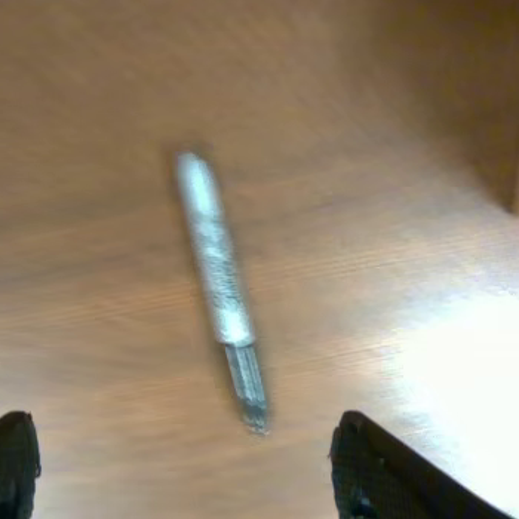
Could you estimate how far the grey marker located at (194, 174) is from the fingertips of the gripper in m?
roughly 0.137 m
